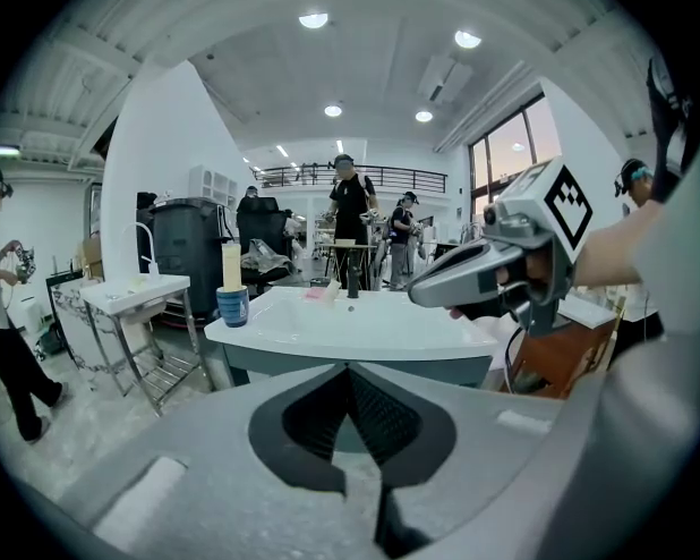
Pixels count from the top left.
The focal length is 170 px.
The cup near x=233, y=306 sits thirty-six centimetres from the camera.
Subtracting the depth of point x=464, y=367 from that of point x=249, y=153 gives five hundred centimetres.
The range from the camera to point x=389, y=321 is forty-nine centimetres.
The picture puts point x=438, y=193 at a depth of five hundred seventy centimetres.
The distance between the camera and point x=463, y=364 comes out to thirty-two centimetres.
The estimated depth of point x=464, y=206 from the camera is four hundred eighty-five centimetres.
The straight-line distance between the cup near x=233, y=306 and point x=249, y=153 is eight hundred one centimetres.
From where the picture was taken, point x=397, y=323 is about forty-seven centimetres away.
